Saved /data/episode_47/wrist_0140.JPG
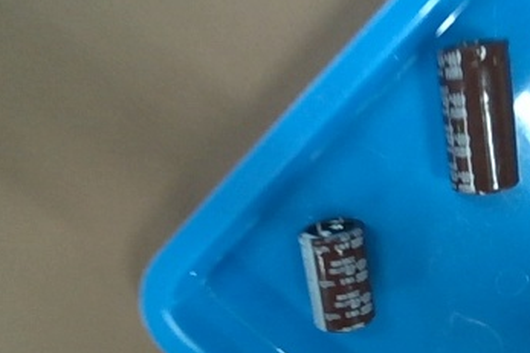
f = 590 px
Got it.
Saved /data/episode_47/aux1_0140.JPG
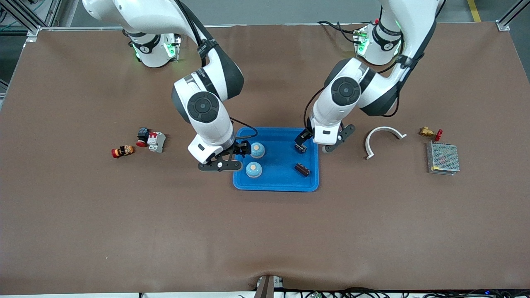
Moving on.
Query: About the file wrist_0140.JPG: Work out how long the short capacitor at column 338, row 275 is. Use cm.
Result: Roughly 5.1 cm at its longest.
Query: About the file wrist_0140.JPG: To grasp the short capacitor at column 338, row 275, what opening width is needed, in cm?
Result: 2.8 cm
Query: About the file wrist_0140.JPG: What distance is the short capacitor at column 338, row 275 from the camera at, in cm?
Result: Close to 26.3 cm.
